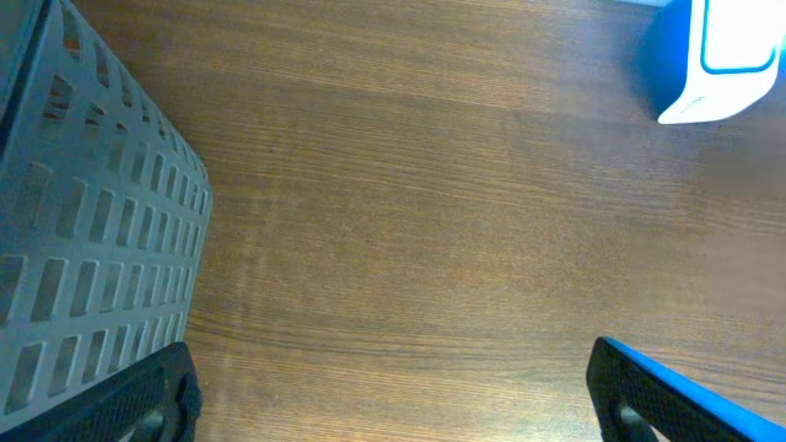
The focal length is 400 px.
distance, fingertips to the grey perforated plastic bin at (107, 197): 198 mm
